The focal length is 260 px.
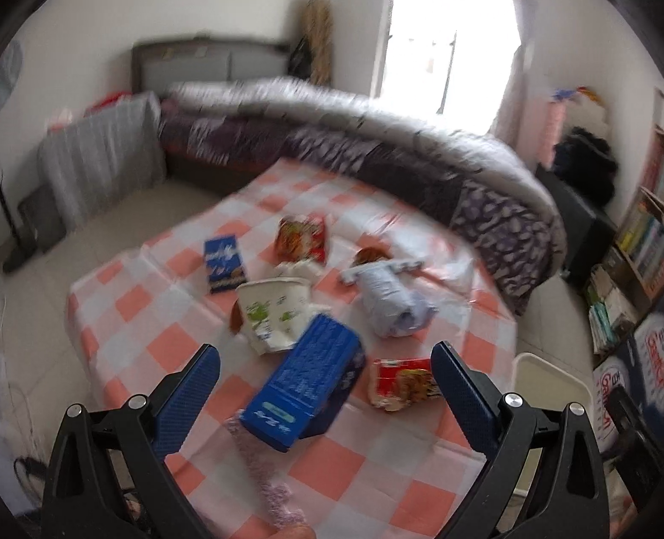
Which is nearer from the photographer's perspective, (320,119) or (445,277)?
(445,277)

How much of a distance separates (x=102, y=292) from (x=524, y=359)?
22.84 inches

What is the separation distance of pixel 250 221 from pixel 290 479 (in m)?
0.359

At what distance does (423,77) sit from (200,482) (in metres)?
2.899

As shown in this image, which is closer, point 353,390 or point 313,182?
point 353,390

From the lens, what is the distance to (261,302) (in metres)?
0.253

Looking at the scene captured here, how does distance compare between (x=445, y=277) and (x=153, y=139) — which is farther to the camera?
(x=153, y=139)

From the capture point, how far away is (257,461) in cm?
15.8

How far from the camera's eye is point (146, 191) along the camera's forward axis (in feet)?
3.404

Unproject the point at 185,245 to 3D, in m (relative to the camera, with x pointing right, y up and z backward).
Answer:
(-0.212, 0.036, -0.338)

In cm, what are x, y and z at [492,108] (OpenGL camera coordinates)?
(149.6, 149.3, -175.0)

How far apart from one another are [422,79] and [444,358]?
278.2 centimetres

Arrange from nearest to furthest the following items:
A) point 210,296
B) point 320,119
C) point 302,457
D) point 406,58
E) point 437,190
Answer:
point 302,457
point 210,296
point 437,190
point 320,119
point 406,58

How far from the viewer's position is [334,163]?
579 mm

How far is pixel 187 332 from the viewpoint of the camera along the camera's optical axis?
0.780 feet

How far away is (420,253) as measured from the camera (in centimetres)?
39.6

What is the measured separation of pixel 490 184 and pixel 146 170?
57.93 inches

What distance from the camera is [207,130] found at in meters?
0.750

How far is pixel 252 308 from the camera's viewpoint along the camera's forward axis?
9.83 inches

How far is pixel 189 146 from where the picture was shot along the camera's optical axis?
2.653 feet

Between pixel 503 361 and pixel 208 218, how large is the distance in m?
0.481

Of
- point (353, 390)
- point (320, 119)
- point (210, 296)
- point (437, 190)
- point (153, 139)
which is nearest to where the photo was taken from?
point (353, 390)

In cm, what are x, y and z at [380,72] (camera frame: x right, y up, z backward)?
(50.2, 199.3, -207.4)
